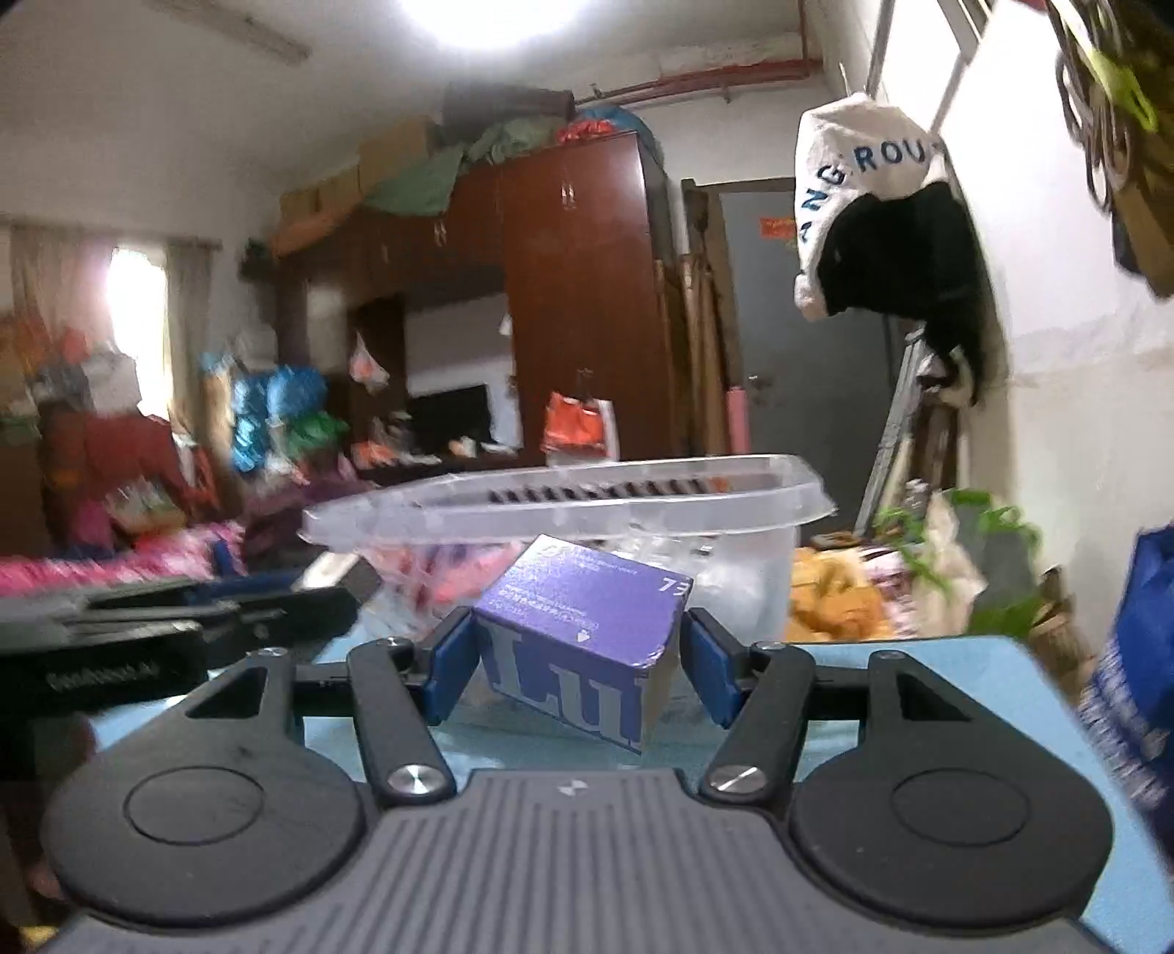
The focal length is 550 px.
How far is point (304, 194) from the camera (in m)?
3.157
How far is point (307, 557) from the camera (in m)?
1.074
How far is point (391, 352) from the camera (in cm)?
343.4
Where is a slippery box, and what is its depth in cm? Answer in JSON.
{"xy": [577, 627], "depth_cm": 11.8}
